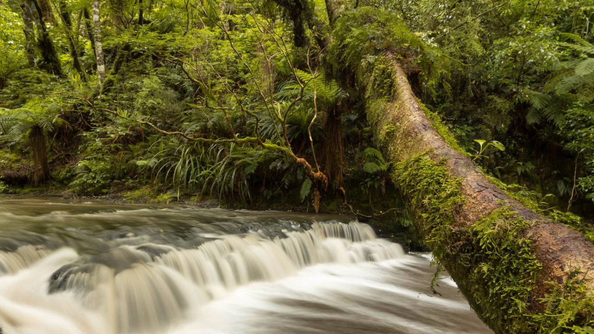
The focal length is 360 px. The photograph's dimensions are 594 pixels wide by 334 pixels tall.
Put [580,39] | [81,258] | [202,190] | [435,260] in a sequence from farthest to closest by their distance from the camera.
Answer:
1. [202,190]
2. [580,39]
3. [81,258]
4. [435,260]

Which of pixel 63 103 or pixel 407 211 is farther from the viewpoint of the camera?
pixel 63 103

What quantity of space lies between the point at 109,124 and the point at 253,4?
17.3ft

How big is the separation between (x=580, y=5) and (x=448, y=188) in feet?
23.4

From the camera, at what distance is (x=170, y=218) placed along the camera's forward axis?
596cm

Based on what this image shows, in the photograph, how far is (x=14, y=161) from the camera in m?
10.0

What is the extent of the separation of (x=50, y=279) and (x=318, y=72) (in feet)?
15.8

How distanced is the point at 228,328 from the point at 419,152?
8.00 feet

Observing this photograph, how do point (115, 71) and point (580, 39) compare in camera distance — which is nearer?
point (580, 39)

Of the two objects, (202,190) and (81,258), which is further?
(202,190)

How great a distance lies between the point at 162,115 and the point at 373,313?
755 centimetres

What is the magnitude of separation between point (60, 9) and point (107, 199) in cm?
623

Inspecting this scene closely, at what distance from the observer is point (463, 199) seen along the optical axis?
199 cm

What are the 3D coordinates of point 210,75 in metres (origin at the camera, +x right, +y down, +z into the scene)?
(-2.03, -2.12, 8.67)

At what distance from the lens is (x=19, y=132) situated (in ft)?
29.4

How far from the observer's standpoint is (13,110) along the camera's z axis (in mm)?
8903

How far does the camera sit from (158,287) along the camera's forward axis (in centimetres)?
368

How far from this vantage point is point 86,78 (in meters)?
11.3

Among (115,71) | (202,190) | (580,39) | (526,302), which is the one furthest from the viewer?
(115,71)

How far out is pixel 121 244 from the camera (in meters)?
4.25

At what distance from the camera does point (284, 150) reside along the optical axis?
6.14 meters

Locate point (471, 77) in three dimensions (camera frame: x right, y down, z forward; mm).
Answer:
(3449, -1759, 7287)

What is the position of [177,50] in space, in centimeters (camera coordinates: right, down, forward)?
(-290, -283, 904)
